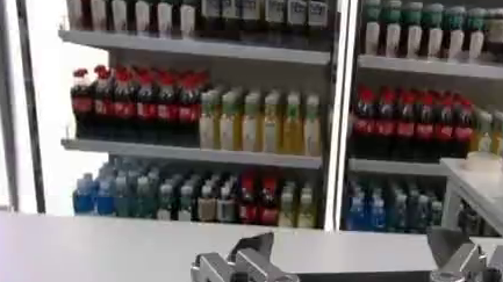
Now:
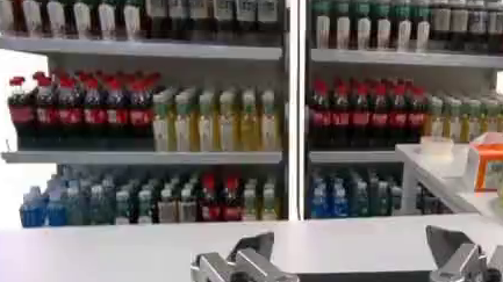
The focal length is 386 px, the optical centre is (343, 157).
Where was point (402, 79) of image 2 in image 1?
[450, 91]
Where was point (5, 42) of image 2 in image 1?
[72, 36]
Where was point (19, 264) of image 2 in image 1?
[59, 251]
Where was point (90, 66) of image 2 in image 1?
[145, 62]
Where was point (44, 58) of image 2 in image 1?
[106, 53]
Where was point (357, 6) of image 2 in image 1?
[409, 13]
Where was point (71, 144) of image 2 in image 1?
[123, 135]
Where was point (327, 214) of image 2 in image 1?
[363, 224]
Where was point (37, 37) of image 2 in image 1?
[101, 33]
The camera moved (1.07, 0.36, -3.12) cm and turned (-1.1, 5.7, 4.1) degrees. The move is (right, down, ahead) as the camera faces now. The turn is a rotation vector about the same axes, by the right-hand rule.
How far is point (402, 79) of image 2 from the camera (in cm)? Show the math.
Same point in image 1: (450, 91)
Lens distortion: small
With the camera's turn undone = (450, 91) rotated by (1.1, -5.7, -4.1) degrees = (405, 79)
Shift in x = 405 − 402 = 3 px, too small to triangulate
Depth ≈ 165.2 cm
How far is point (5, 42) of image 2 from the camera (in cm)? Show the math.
Same point in image 1: (72, 36)
Lens distortion: too large to triangulate
Depth ≈ 117.6 cm
